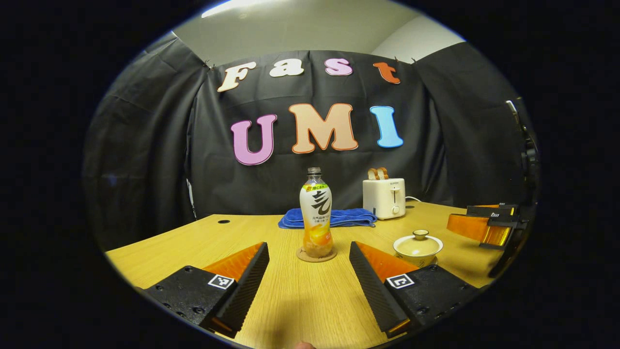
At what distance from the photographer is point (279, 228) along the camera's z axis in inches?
19.69

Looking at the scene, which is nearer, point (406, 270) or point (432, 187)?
point (406, 270)

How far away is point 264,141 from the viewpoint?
0.77 meters

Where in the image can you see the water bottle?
(315, 218)

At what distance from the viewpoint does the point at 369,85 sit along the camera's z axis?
0.81m

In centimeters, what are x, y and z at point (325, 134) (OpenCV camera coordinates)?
(8.6, -25.1, 76.9)

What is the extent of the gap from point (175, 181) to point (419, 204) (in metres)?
1.31

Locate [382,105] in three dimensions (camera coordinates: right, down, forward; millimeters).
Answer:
(476, -526, 819)

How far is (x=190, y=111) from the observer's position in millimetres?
667

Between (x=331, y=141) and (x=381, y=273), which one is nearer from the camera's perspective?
(x=381, y=273)

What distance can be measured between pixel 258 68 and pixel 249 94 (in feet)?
1.05

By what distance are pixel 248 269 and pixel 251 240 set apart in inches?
13.33

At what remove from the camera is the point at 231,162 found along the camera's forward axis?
0.77 m

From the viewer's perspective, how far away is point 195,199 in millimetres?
684

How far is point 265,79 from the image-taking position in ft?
2.64

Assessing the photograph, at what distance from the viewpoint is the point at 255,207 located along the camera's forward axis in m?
0.76

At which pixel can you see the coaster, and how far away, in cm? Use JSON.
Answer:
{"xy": [313, 259], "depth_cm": 26.8}

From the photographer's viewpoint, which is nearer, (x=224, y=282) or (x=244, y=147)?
(x=224, y=282)

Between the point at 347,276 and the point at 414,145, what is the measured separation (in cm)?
87.6
